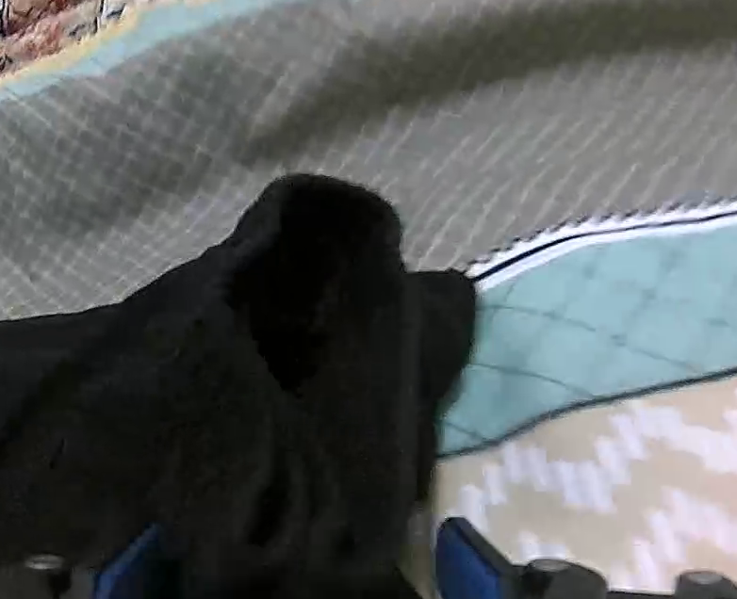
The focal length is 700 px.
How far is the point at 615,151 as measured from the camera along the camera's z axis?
1.092 feet

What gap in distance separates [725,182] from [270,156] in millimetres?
262

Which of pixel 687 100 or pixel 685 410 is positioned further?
pixel 687 100

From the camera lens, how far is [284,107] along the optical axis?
42.5cm

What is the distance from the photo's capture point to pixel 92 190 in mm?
445

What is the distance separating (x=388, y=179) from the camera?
0.368 metres

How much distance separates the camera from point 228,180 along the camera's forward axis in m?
0.425

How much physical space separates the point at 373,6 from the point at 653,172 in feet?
0.667

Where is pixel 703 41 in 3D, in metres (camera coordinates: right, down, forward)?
(0.210, -0.165, 0.388)

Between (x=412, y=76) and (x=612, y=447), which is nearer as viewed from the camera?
(x=612, y=447)

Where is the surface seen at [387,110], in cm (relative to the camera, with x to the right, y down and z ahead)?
(1.3, -11.3, 41.5)

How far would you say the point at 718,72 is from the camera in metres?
0.370

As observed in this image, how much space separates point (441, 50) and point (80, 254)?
0.256 meters

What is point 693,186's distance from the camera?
29.5cm

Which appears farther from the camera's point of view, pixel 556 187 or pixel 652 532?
pixel 556 187

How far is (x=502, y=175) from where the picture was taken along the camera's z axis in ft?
1.120

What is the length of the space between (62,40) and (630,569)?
65.2 centimetres

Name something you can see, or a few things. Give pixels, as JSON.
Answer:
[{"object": "pants", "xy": [270, 402]}]
